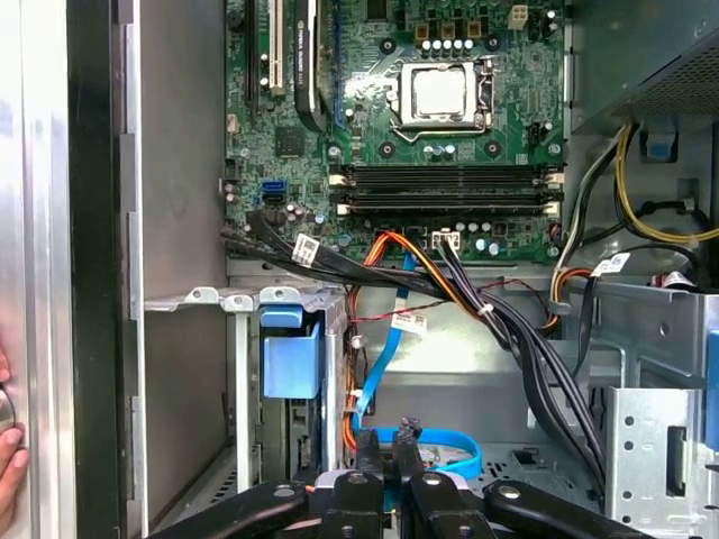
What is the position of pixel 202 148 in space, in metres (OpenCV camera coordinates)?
(-0.104, -0.085, 0.297)

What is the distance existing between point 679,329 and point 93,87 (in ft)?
0.851

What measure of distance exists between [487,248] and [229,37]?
0.245 metres

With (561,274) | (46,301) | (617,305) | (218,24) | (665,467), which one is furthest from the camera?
(46,301)

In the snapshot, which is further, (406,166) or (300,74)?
(406,166)

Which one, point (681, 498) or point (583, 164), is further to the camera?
point (583, 164)

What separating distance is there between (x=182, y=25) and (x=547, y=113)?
24.7 cm

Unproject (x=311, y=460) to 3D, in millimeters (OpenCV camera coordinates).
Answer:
(-21, 83, 199)

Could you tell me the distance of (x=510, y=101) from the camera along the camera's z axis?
31.3 centimetres

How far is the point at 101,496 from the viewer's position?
18.0 centimetres

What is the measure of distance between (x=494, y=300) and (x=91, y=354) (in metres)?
0.213

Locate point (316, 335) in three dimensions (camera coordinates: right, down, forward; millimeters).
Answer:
(-18, 26, 194)

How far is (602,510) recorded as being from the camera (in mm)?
201

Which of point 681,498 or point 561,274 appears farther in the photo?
point 561,274

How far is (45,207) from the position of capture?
1.181 ft

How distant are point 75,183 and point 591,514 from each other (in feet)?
0.664

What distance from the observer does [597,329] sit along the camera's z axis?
25.9cm

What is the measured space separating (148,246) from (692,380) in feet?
0.842

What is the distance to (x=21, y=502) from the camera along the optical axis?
0.370 meters

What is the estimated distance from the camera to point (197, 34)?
0.285 m

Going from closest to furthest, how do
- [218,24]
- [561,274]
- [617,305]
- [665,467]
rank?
[665,467] → [617,305] → [561,274] → [218,24]

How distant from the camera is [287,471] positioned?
0.643ft

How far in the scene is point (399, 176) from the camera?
12.33 inches
